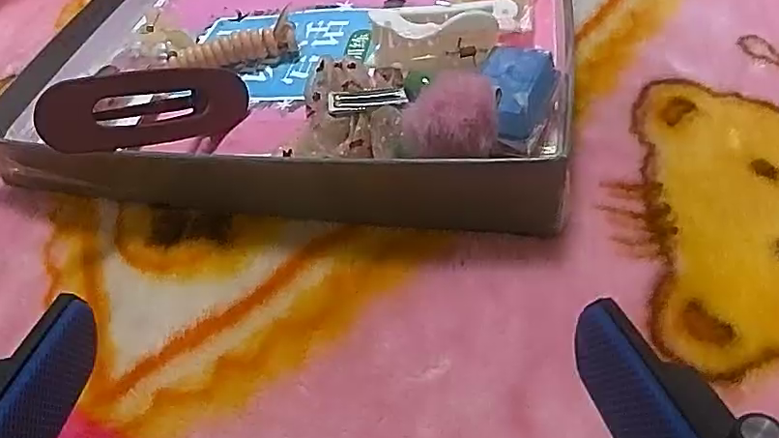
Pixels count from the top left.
in the picture, is the pink pom-pom down or up relative to the shallow grey box seen at (498, 194)?
Up
Does the pink pom-pom exceed the width that fits between gripper fingers opened to 0.08m? (Y/N)
N
